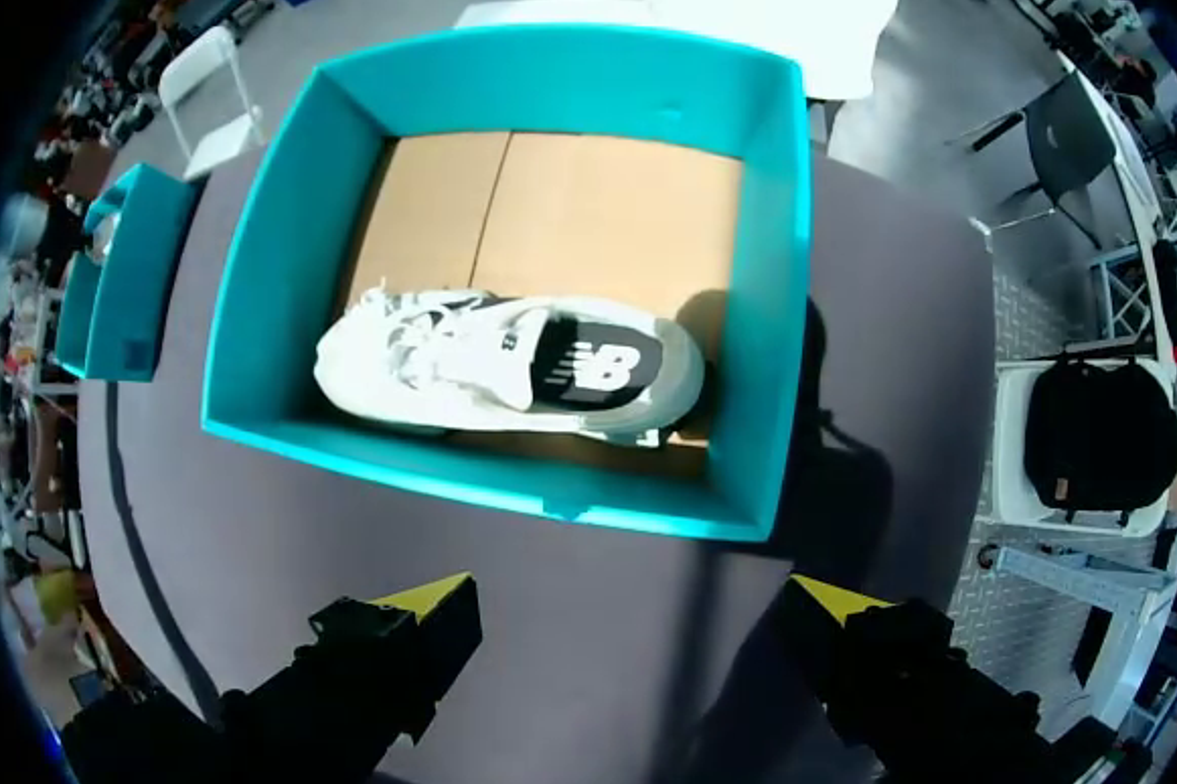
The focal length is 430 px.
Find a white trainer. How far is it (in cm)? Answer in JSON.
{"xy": [503, 363], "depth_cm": 21.3}
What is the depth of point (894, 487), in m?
0.338
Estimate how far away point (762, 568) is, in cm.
33.6
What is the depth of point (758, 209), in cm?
25.7
